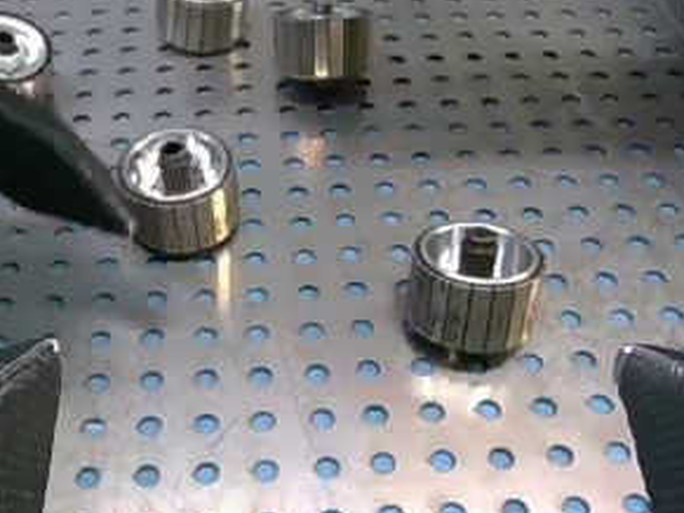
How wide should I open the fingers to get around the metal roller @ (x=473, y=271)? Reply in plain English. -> 1.3 inches
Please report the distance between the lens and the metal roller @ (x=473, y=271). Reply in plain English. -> Close to 10.0 inches.
